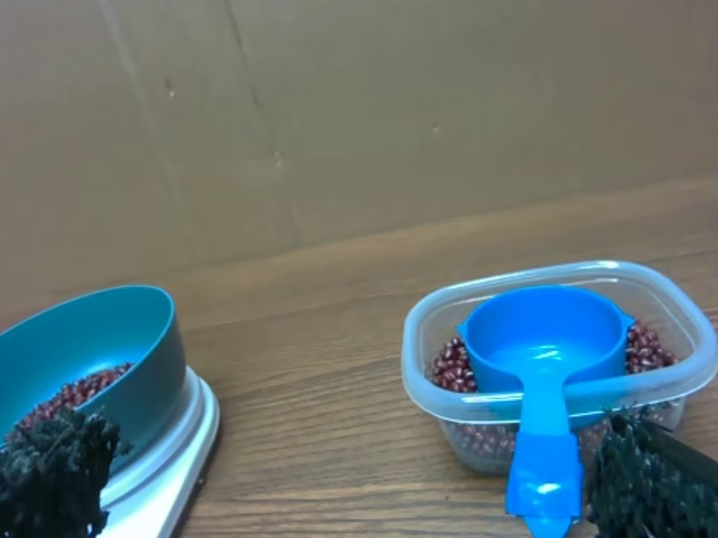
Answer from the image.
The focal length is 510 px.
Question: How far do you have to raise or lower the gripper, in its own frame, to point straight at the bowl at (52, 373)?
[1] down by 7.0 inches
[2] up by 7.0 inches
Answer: 1

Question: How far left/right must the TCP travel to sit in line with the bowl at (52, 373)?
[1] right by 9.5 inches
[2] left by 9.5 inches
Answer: 2

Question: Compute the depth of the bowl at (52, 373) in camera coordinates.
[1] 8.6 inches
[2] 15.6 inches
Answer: 2

